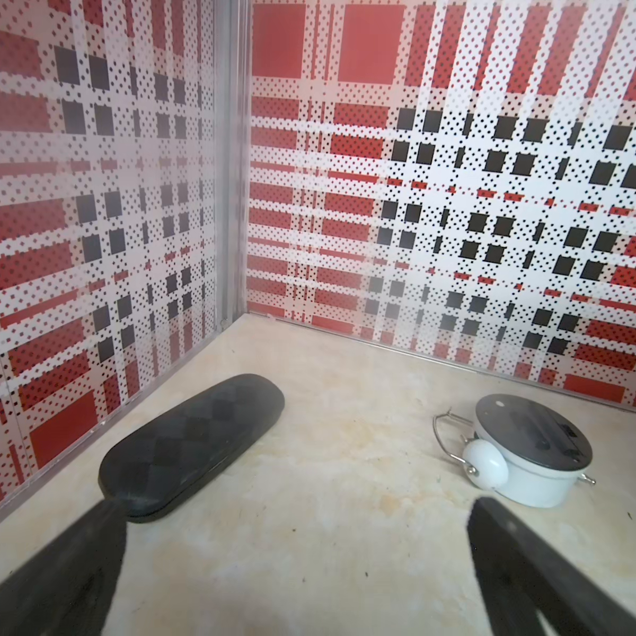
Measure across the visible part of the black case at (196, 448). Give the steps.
Actual size ≈ 6.0 cm
Edges: (168, 411), (216, 474)
Size in the image = √((216 - 168)² + (474 - 411)²) = 79 px
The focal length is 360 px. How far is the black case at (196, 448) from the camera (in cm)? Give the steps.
Distance from the camera = focal length · actual size / size in the image = 360 · 6.0 / 79 = 27.3 cm
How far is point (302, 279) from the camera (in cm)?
55.5
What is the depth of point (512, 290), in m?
0.471
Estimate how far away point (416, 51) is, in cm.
40.3
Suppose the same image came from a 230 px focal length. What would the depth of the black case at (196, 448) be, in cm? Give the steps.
Distance from the camera = focal length · actual size / size in the image = 230 · 6.0 / 79 = 17.5 cm
